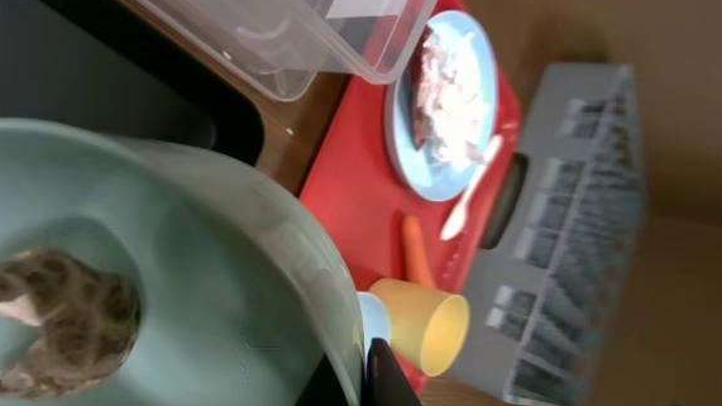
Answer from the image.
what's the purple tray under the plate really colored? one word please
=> red
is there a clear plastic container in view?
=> yes, there's a clear plastic container near the top of the photo.
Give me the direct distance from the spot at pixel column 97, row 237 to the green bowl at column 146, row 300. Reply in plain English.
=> Around 2.6 cm, point to point.
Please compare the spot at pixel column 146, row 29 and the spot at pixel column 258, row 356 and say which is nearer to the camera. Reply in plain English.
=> The spot at pixel column 258, row 356 is nearer.
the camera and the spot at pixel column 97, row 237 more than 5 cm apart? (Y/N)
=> Y.
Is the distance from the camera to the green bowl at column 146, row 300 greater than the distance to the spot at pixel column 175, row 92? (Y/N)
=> N.
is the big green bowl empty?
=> no, something brown and spotted is inside
